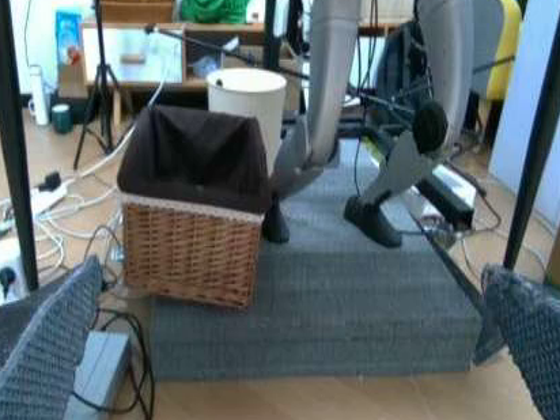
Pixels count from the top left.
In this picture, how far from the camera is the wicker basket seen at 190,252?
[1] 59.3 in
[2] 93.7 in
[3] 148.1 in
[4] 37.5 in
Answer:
[4] 37.5 in
